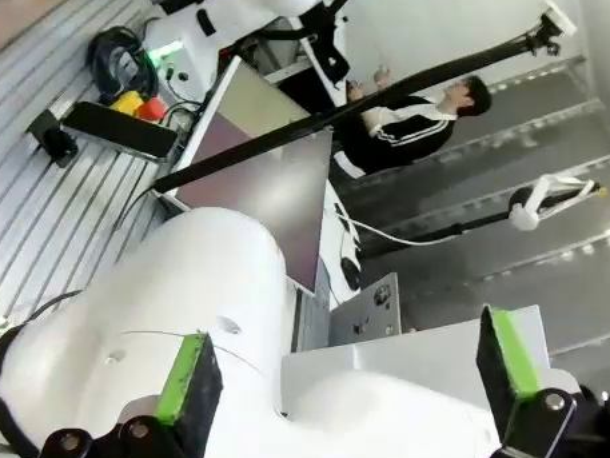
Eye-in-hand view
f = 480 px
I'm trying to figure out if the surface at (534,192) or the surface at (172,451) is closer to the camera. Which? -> the surface at (172,451)
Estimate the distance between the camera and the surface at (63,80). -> 69.9 centimeters
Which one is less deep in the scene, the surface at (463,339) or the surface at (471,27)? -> the surface at (463,339)
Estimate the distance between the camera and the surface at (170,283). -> 26.6 centimeters
